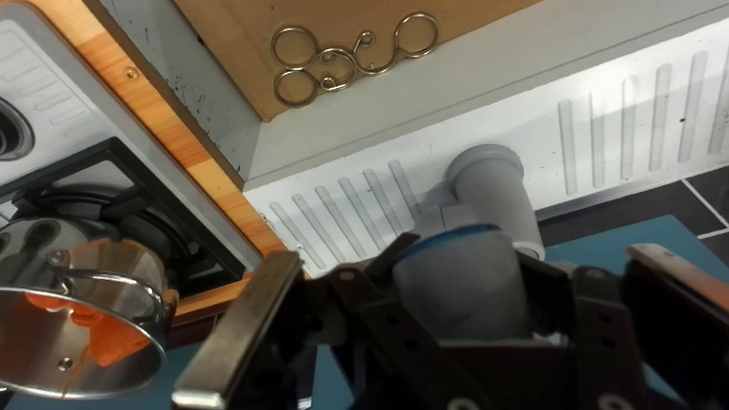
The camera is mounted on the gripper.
**how far the surface at (x=505, y=254) from the surface at (x=483, y=160)**
5.7 inches.

**The surface at (x=290, y=181) is how far from the camera?**
11.5 inches.

**quick check: the surface at (x=505, y=254) or the surface at (x=254, y=250) closer to cam?**
The surface at (x=505, y=254).

**What's the camera's distance to the surface at (x=229, y=196)?**
11.6 inches.

**Guess how far the surface at (x=58, y=32) is from the lens.**
8.3 inches.

**Where along the depth axis is the surface at (x=483, y=160), counting from the camera?**
10.6 inches.

**The surface at (x=46, y=73) is how far from the camera?**
8.5 inches.

